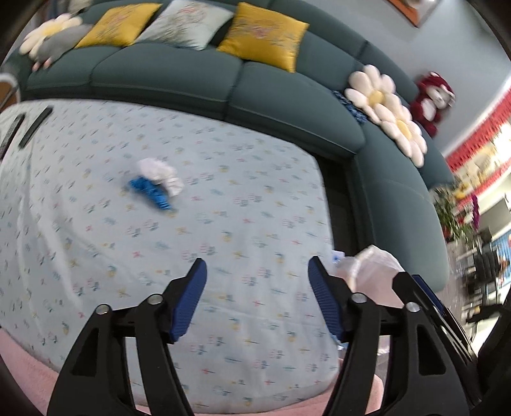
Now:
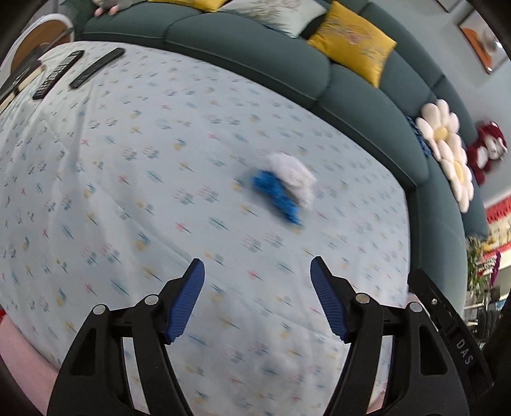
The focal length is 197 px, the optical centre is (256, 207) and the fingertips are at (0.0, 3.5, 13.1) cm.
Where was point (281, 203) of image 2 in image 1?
[152, 196]
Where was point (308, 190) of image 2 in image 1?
[170, 181]
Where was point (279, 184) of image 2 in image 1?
[149, 182]
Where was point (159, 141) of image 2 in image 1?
[74, 174]
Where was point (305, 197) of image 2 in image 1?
[169, 187]
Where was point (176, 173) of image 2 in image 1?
[85, 193]
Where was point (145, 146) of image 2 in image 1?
[67, 180]
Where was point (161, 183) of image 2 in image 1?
[76, 202]
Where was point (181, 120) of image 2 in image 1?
[88, 155]
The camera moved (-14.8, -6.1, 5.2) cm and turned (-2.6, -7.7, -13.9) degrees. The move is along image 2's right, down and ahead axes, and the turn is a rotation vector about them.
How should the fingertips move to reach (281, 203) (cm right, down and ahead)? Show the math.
Match in image 1: (152, 196)
Lens distortion: too large to triangulate
Depth ~ 25.2 cm
Right of the camera = (x - centre x) * depth / focal length = (281 - 256) * 25.2 / 197 = 3.2 cm
Down from the camera = (y - centre y) * depth / focal length = (203 - 207) * 25.2 / 197 = -0.5 cm
Offset = (right, down, depth) - fingertips = (3.2, -0.5, 25.2) - (0.0, 3.5, 13.1) = (3.2, -4.0, 12.1) cm
Between the fingers? no
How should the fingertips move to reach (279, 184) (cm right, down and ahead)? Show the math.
Match in image 1: (149, 182)
Lens distortion: too large to triangulate
Depth ~ 25.2 cm
Right of the camera ~ 3.1 cm
Down from the camera ~ -3.0 cm
Offset = (right, down, depth) - fingertips = (3.1, -3.0, 25.2) - (0.0, 3.5, 13.1) = (3.1, -6.5, 12.1) cm
Between the fingers? no
